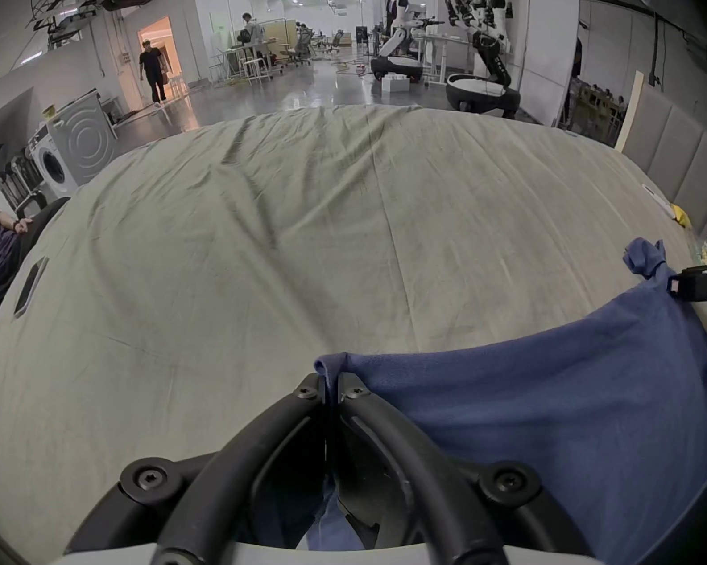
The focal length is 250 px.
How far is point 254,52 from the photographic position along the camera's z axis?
3262 mm

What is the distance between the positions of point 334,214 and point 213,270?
0.484ft

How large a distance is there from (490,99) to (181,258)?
2547 millimetres

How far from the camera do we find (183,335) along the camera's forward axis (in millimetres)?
192

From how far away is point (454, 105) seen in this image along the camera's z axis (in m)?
1.938

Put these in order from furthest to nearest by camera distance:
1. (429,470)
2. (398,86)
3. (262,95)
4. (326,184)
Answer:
(262,95) > (398,86) > (326,184) > (429,470)

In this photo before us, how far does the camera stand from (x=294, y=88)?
2.858 meters

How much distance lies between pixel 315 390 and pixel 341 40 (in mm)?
6868

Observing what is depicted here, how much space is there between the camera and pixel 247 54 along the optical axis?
3.324 meters

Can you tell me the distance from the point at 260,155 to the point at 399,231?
0.969ft

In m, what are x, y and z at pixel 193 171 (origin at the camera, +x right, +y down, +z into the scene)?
(-0.290, -0.201, 0.373)

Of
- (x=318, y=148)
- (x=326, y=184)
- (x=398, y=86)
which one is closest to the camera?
(x=326, y=184)

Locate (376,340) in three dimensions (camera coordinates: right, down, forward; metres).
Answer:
(0.018, 0.045, 0.195)

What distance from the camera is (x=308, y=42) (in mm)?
3875

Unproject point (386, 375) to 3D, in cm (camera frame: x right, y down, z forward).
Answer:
(1.9, 5.3, 13.8)

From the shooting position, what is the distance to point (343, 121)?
18.64 inches

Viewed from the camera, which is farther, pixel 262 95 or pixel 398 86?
pixel 262 95

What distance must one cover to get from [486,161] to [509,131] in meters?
0.251

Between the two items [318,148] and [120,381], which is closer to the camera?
[120,381]

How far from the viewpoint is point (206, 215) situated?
0.951 ft

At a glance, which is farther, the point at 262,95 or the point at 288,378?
the point at 262,95

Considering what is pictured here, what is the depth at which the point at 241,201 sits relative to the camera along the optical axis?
12.01 inches

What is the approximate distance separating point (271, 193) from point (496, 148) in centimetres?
43.5
